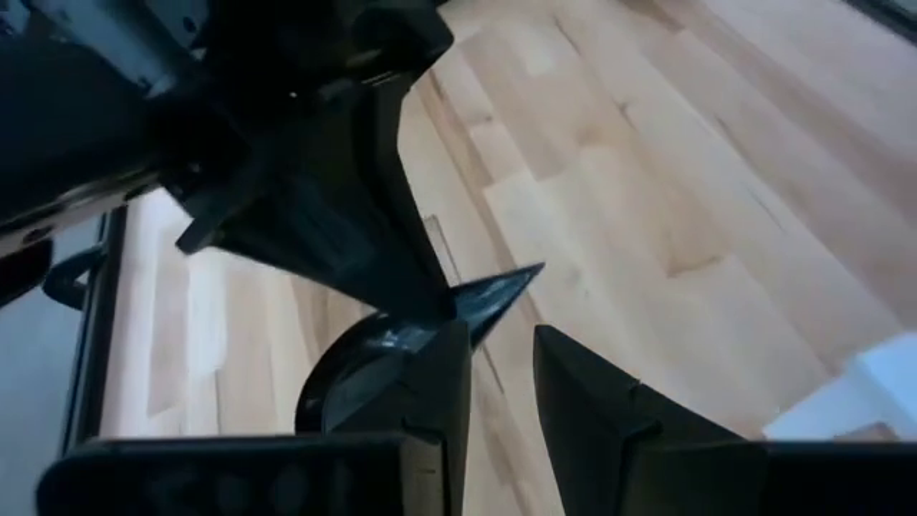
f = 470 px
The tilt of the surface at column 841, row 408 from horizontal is 2°.
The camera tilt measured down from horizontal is 55°.
